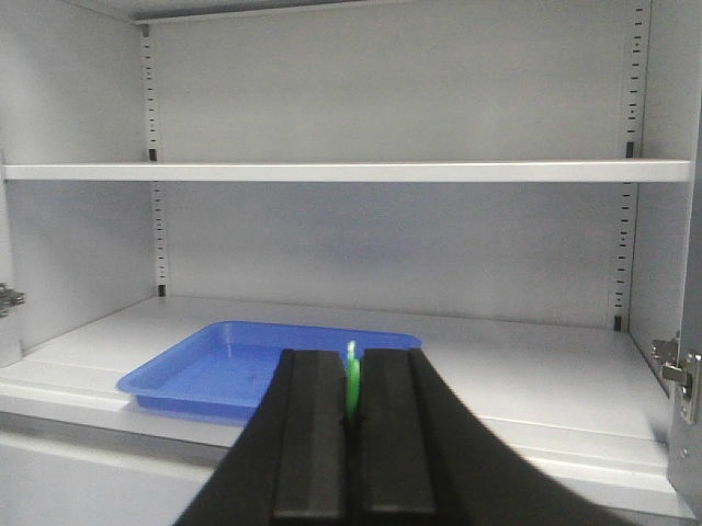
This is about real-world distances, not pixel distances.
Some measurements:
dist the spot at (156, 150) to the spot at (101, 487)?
About 634 millimetres
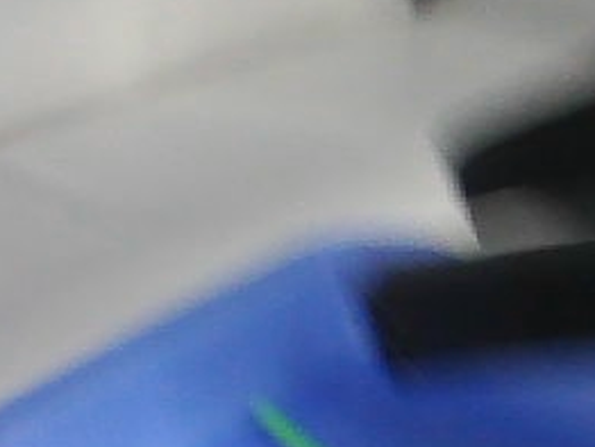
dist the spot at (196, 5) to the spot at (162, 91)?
About 45 millimetres
